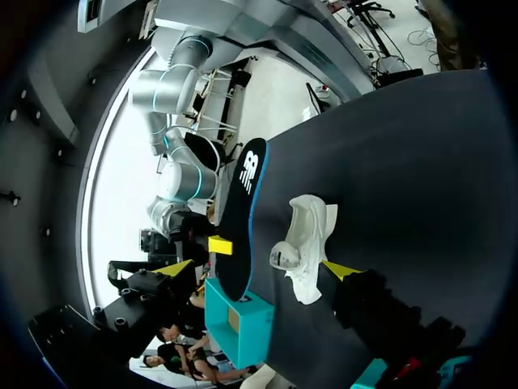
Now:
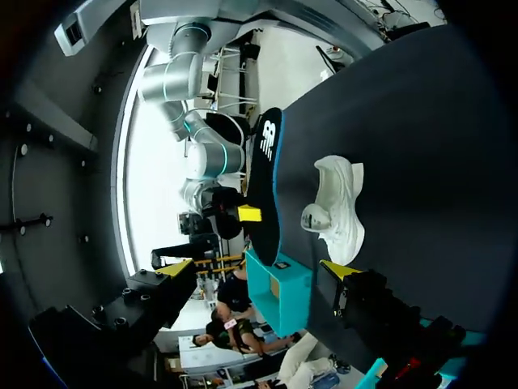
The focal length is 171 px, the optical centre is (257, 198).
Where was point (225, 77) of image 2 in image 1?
[211, 99]
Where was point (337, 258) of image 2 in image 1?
[303, 296]
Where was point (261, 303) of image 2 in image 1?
[218, 333]
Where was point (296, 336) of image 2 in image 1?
[252, 368]
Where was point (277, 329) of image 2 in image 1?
[234, 359]
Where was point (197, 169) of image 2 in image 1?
[169, 189]
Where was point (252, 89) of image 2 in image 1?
[234, 117]
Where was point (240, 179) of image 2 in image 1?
[207, 205]
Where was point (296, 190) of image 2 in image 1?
[267, 225]
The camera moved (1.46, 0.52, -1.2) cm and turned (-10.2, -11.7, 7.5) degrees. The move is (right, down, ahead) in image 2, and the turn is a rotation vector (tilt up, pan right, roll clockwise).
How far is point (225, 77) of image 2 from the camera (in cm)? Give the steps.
Same point in image 1: (211, 99)
Lens distortion: too large to triangulate
Estimated depth: about 320.2 cm
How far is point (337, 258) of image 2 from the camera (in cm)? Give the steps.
Same point in image 1: (303, 296)
Lens distortion: too large to triangulate
Estimated depth: about 39.3 cm
